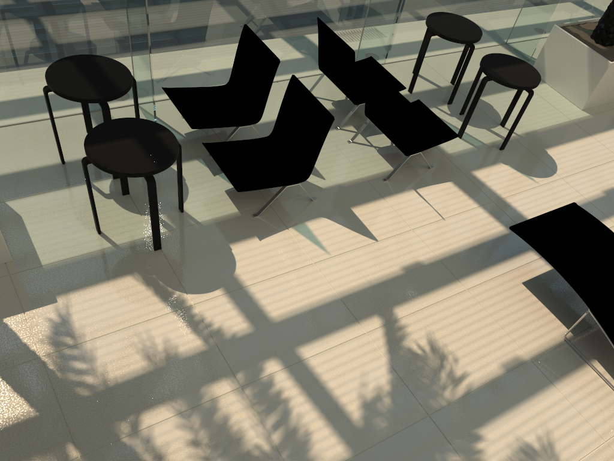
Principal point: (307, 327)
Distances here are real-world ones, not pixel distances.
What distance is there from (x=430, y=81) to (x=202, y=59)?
10.00 feet

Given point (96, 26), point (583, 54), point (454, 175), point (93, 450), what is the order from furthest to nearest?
point (583, 54) > point (454, 175) > point (96, 26) > point (93, 450)

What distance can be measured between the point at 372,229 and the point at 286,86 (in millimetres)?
2436

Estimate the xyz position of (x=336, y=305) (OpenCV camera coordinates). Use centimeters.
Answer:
(25, -19, 435)

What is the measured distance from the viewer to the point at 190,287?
13.8ft

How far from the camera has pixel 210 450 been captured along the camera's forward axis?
3444 mm

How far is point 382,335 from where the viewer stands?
4244mm

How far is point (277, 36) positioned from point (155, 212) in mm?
3007

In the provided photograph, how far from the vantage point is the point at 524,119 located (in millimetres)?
6662

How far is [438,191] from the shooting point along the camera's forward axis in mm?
5480

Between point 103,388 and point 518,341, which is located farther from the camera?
point 518,341

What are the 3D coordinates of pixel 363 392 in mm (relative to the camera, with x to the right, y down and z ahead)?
(418, 479, 3897)

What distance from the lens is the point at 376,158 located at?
5647 millimetres

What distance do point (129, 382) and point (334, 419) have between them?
1.46m

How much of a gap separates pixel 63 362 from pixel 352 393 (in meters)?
2.06

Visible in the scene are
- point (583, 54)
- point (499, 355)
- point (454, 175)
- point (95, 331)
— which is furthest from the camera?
point (583, 54)

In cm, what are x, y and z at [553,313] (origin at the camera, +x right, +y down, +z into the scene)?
(222, -13, 471)

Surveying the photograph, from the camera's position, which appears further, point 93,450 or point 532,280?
point 532,280

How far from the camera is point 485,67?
5.63m

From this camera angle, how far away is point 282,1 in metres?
5.49

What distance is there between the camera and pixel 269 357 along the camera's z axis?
155 inches

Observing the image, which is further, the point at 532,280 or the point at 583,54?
the point at 583,54

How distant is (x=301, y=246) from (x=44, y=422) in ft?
8.19
